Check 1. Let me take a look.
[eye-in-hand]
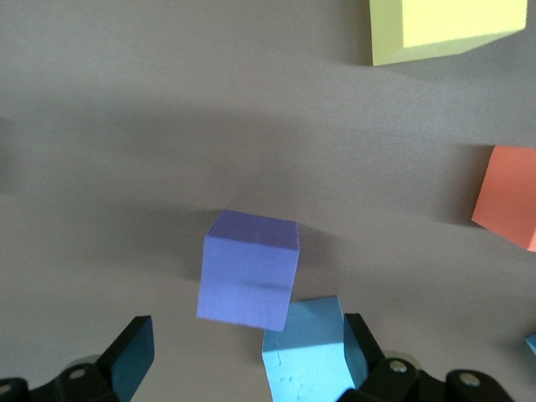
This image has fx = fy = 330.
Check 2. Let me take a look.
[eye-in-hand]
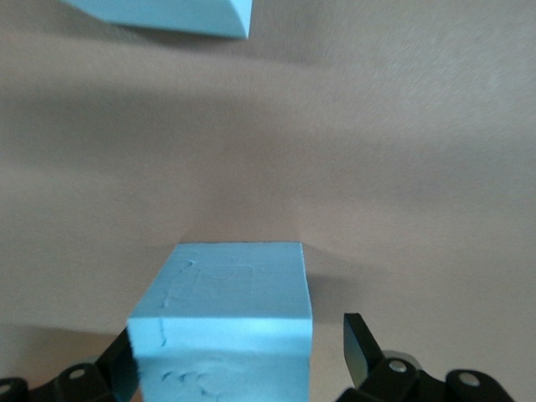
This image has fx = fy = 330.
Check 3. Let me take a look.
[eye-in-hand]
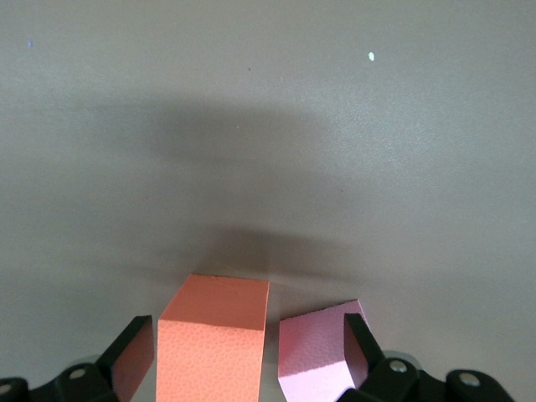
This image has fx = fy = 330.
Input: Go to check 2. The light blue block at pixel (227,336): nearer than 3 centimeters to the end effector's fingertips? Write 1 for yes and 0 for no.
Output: 0
